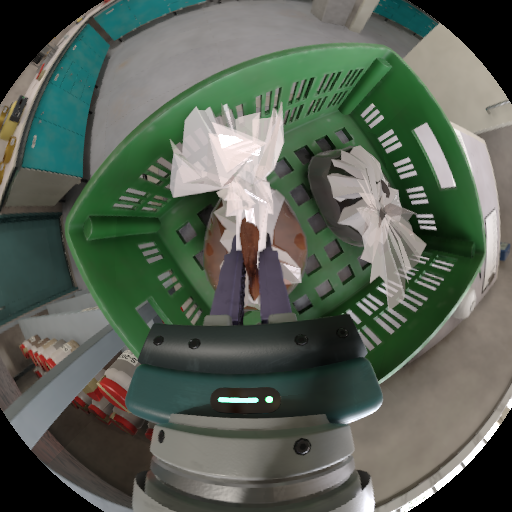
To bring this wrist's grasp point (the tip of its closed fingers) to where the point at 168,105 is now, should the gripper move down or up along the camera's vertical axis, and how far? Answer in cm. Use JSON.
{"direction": "up", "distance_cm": 8.6}

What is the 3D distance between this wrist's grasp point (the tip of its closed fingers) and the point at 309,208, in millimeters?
124

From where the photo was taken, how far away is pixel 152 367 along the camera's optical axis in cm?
4.5

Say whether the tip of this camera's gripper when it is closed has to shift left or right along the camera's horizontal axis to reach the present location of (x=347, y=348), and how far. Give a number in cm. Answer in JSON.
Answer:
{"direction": "right", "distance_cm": 3.4}

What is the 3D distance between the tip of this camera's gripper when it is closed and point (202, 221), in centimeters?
11.9

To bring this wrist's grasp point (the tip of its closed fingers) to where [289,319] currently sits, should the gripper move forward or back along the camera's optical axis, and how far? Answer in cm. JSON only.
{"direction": "back", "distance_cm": 9.5}

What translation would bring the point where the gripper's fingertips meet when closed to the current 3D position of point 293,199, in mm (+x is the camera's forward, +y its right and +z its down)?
(75, 57, -66)

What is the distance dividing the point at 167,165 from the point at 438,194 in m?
0.419

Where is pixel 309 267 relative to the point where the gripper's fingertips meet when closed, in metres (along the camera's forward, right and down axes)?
(0.103, 0.087, 0.032)

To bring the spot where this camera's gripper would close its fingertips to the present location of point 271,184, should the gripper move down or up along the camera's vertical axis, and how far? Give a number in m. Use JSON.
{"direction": "up", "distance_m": 0.087}

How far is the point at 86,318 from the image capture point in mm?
299

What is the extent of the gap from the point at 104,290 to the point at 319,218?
0.282 meters

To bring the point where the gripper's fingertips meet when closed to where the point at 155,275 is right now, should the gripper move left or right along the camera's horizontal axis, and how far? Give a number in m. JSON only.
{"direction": "left", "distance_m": 0.118}

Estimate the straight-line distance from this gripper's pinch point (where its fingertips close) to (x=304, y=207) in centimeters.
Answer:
11.9

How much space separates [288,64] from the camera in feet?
0.268

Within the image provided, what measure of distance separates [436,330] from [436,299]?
0.045m

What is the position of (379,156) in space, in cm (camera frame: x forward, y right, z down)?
(22.2, 21.1, -17.0)

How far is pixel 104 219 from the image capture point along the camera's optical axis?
129 mm

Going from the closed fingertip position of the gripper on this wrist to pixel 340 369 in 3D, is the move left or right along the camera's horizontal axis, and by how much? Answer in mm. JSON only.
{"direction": "right", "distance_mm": 29}

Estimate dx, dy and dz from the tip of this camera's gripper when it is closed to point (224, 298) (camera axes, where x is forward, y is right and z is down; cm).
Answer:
(-7.8, -1.2, 3.6)
